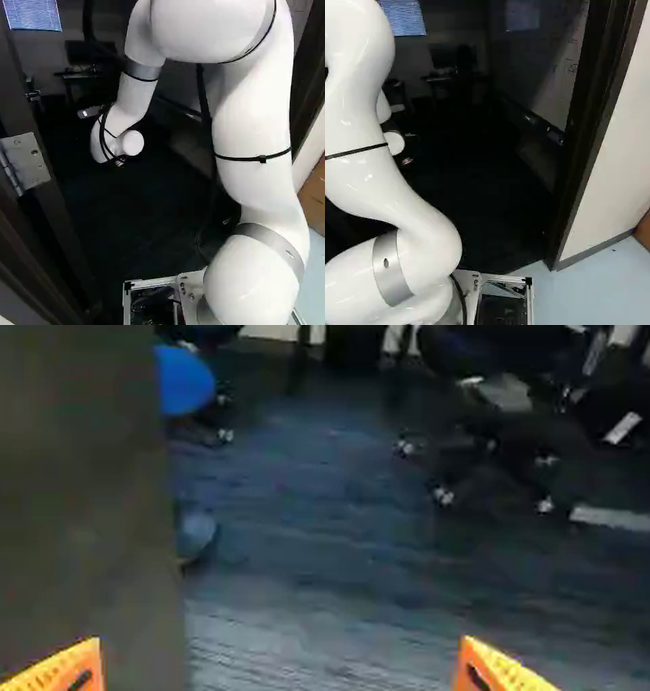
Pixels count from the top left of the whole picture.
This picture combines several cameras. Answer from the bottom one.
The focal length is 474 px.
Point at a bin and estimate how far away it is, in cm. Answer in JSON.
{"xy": [359, 329], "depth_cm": 250.1}
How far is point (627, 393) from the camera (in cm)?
206.3
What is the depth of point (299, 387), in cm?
254.4
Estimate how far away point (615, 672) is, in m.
1.20
